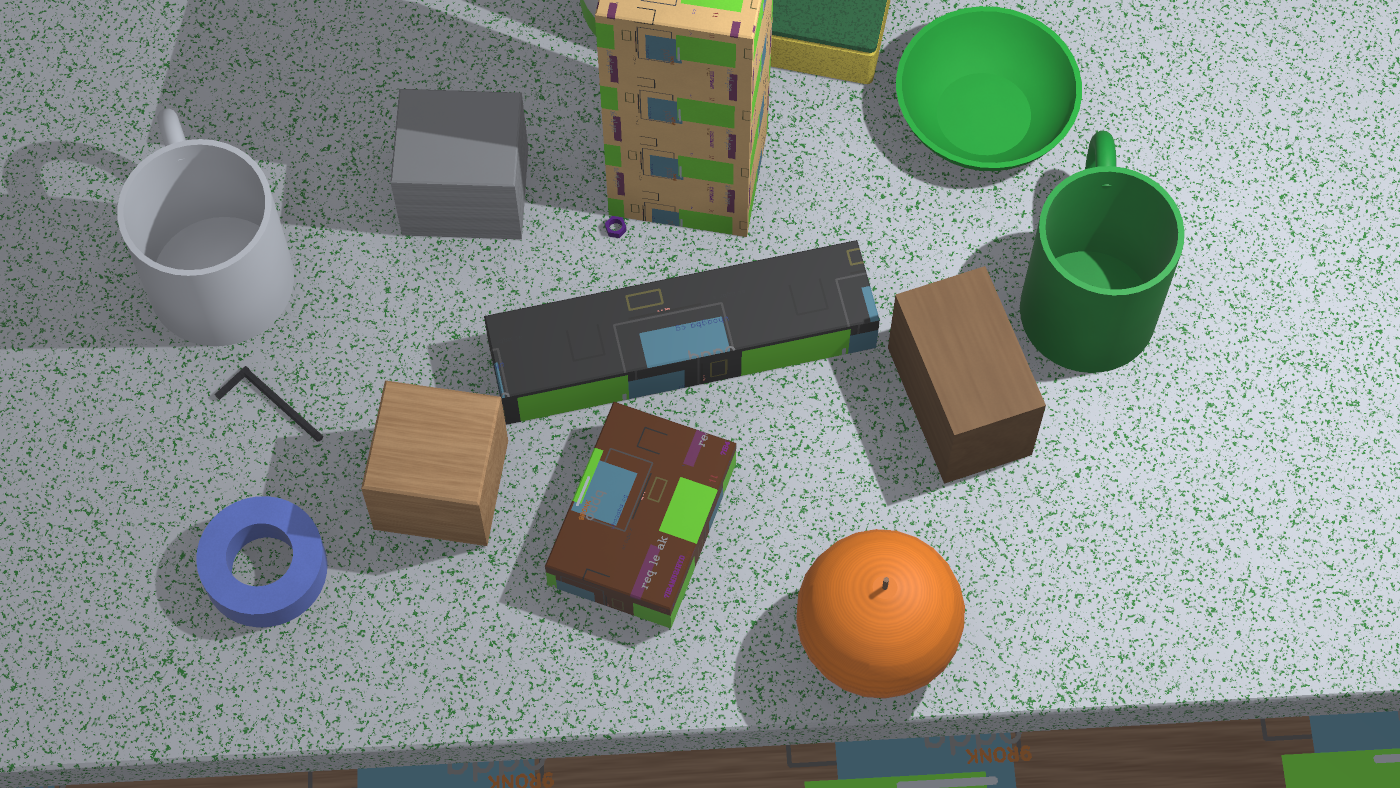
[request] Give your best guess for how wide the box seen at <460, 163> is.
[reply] 0.07 m, roughly.
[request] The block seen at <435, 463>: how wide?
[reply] It measures about 0.06 m.
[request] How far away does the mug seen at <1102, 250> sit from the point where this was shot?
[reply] About 1.39 m.
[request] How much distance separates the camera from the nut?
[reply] It's roughly 1.40 m from the lens.
